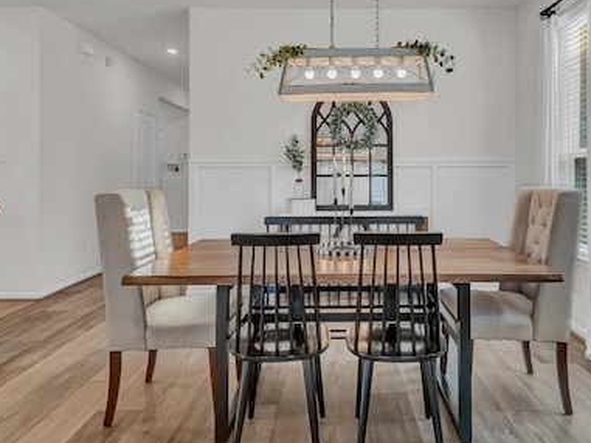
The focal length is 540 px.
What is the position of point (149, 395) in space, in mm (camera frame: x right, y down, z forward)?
(-746, 907, 3023)

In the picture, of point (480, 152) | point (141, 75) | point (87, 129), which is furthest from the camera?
point (141, 75)

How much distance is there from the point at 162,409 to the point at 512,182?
3.63 metres

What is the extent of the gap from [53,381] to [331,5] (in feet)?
11.0

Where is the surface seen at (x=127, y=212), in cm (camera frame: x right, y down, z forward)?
(-73, -4, 252)

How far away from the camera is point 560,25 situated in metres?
3.82

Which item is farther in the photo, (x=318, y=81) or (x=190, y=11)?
(x=190, y=11)

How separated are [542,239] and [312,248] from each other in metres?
1.28

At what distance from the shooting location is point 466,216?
4980mm

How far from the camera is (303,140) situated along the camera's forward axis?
5041mm

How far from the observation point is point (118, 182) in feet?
22.6

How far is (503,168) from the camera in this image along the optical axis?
193 inches

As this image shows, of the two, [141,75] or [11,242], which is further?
[141,75]

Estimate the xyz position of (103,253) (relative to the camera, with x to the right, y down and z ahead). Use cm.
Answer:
(-84, 13, 253)

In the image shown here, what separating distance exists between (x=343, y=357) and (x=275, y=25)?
3.11m

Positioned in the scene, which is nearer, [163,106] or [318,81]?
[318,81]

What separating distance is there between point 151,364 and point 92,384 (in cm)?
34

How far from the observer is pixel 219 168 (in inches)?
203

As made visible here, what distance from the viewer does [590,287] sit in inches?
124

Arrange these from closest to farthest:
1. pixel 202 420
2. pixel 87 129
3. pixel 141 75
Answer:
pixel 202 420, pixel 87 129, pixel 141 75

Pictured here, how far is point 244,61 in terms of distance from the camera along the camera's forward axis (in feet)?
16.6

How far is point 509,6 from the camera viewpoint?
4697mm

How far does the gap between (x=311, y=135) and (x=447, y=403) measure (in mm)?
3005
